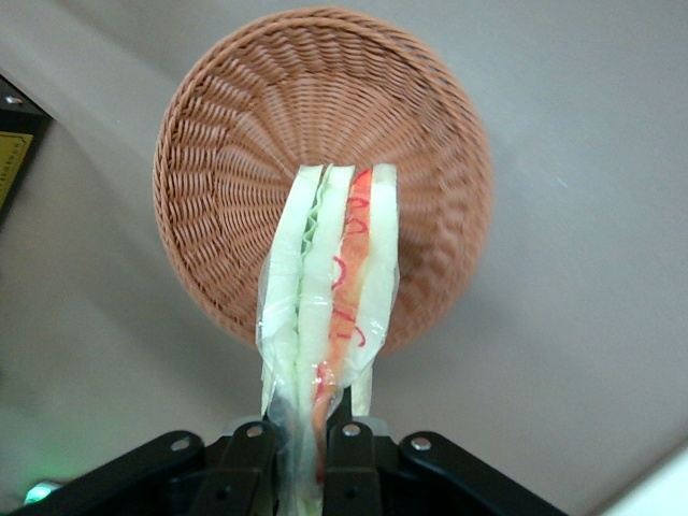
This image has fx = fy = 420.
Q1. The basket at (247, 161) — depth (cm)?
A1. about 39.6 centimeters

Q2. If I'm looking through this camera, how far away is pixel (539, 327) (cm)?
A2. about 38.5 centimeters

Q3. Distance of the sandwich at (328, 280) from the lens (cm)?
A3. about 14.7 centimeters

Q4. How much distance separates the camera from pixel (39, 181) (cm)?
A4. about 46.4 centimeters

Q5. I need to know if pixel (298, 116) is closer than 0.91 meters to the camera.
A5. yep

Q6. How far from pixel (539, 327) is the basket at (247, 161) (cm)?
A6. about 31.4 centimeters

